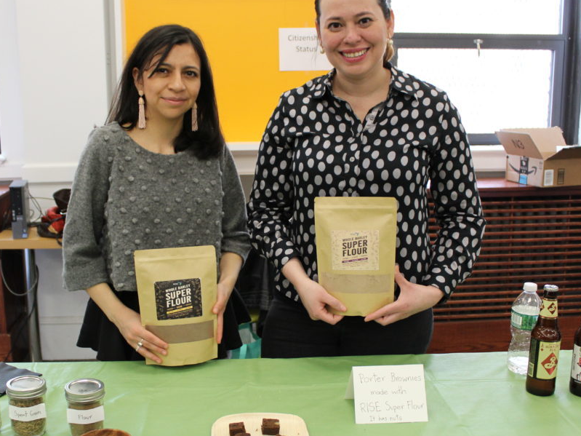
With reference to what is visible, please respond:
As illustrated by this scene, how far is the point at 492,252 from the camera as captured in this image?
10.1ft

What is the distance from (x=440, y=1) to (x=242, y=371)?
266cm

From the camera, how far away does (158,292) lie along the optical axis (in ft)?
4.25

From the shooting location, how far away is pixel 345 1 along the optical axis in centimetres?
134

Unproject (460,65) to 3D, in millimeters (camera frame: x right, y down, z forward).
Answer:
(931, -835, 3458)

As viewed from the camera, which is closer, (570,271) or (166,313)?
(166,313)

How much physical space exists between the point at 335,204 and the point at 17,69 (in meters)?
2.37

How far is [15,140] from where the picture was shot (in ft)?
10.2

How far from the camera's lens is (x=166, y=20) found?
296 cm

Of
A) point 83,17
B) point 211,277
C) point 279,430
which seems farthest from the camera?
point 83,17

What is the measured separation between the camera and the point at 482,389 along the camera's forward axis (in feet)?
4.37

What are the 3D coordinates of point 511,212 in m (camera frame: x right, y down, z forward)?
(1.06, -0.03, 3.05)

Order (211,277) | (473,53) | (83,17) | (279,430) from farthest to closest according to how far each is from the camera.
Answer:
1. (473,53)
2. (83,17)
3. (211,277)
4. (279,430)

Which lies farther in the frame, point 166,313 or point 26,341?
point 26,341

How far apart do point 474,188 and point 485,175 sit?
2000 millimetres

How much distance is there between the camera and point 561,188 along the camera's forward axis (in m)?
3.06

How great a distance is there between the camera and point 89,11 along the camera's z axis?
2.80 m

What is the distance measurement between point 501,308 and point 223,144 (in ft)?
6.91

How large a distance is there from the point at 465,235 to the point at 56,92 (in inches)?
84.5

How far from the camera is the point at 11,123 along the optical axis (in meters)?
3.08

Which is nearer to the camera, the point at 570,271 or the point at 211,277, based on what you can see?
the point at 211,277

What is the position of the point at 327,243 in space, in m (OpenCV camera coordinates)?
(0.08, 0.05, 1.31)

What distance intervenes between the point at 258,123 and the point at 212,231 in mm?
1687
